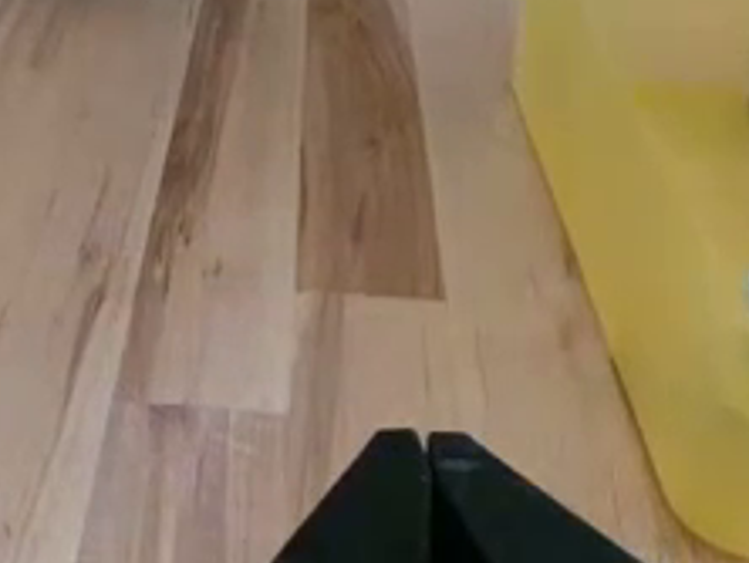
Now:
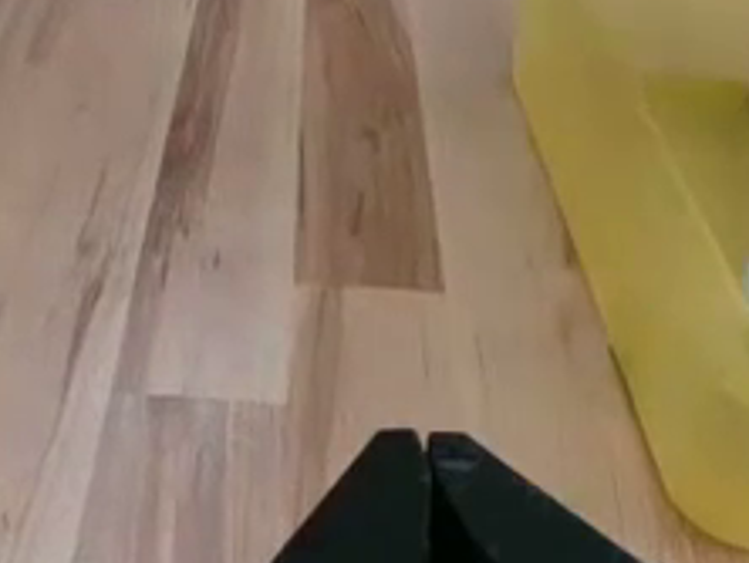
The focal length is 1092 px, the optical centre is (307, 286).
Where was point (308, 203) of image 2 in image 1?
[309, 212]
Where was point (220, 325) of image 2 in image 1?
[222, 333]
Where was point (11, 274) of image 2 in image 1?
[13, 283]
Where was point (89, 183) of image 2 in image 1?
[91, 192]
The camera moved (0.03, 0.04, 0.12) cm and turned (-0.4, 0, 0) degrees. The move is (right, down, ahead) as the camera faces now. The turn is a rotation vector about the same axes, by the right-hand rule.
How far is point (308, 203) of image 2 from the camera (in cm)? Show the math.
Match in image 1: (309, 212)
Lens distortion: small
Without the rotation = (309, 212) rotated by (0.4, 0, 0) degrees = (309, 204)
Disparity in x = 309 − 308 = 1 px, too small to triangulate
Estimated depth ≈ 35.0 cm
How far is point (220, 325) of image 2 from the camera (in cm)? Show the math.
Match in image 1: (222, 333)
Lens distortion: small
Without the rotation = (222, 333) rotated by (0.4, 0, 0) degrees = (222, 325)
Disparity in x = 222 − 220 = 2 px, too small to triangulate
Estimated depth ≈ 30.0 cm
